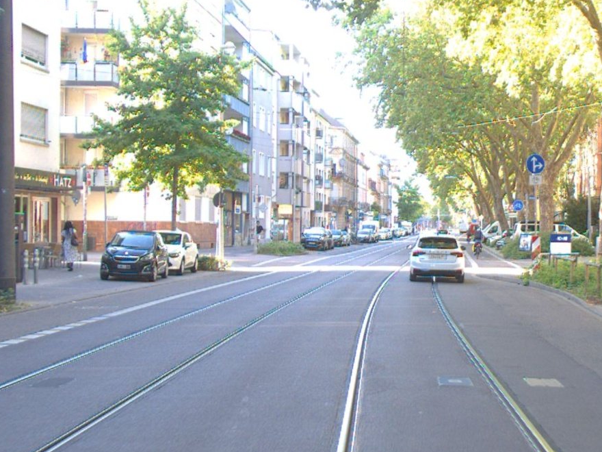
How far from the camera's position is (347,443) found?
8290mm

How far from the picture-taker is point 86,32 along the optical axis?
207 feet

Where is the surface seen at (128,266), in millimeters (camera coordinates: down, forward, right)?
(1141, 34053, -5127)

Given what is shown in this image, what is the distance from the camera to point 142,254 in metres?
34.4

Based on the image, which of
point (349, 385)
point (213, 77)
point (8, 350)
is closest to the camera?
point (349, 385)

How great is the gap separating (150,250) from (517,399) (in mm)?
25351

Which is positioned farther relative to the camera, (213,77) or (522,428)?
(213,77)

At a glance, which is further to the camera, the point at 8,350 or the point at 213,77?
the point at 213,77

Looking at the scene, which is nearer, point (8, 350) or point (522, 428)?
point (522, 428)

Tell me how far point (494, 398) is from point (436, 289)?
19546 millimetres

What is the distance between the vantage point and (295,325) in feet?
59.8

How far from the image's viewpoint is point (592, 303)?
2423cm

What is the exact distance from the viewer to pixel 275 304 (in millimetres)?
23524

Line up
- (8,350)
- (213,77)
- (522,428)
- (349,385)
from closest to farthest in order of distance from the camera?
1. (522,428)
2. (349,385)
3. (8,350)
4. (213,77)

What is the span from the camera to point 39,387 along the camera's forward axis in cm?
1131

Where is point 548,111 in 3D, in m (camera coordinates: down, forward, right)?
(-6.91, 69.03, 15.66)

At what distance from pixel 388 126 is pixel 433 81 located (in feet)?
42.2

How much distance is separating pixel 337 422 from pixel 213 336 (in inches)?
303

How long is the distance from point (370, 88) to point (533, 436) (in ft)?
217

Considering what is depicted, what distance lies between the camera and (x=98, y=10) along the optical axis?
64.4 metres

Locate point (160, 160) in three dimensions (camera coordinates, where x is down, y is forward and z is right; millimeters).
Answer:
(-2489, 45119, -5530)

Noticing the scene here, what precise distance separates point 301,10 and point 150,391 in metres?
17.6

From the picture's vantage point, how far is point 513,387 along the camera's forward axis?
35.4ft
